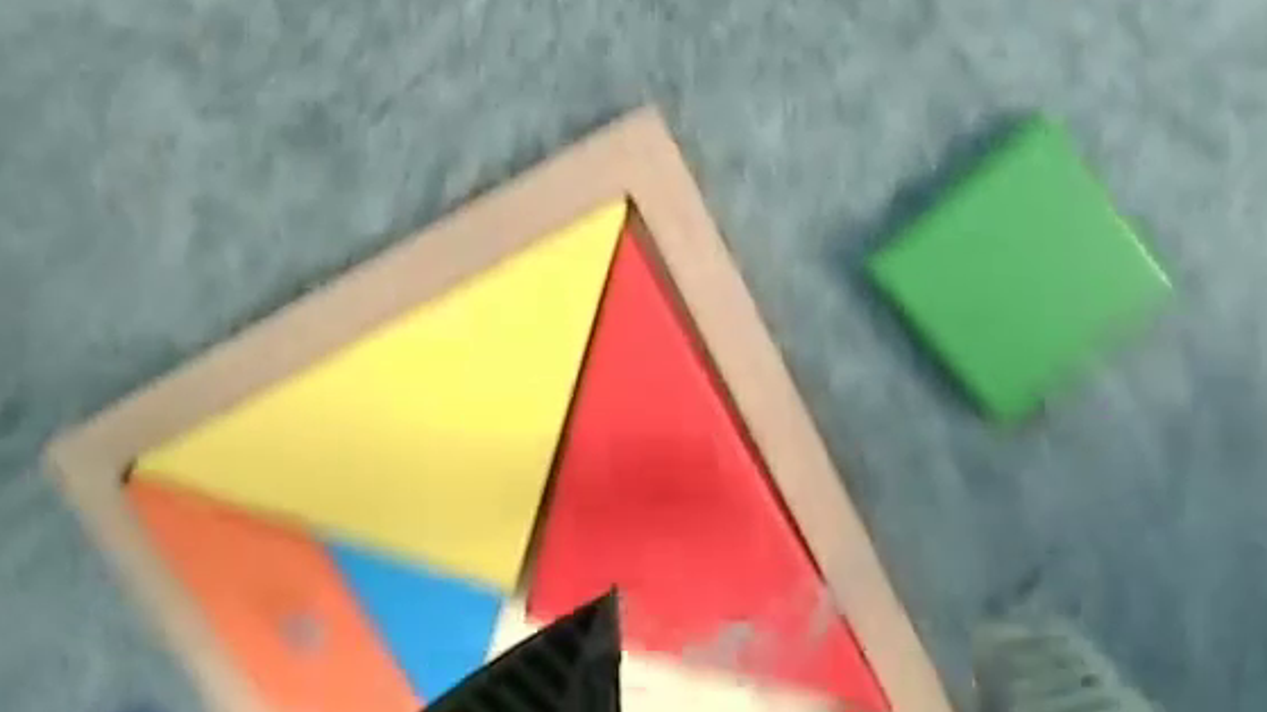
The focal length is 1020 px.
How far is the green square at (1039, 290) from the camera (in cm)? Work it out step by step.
True size ≈ 3.5 cm
Opposite edges: (954, 188), (1092, 354)
Size in the image = √((1092 − 954)² + (354 − 188)²) = 216 px
Distance from the camera = focal length × true size ÷ size in the image = 1020 × 3.5 ÷ 216 = 16.5 cm
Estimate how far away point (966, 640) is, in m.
0.190
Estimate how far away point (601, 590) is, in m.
0.180
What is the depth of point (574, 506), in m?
0.176
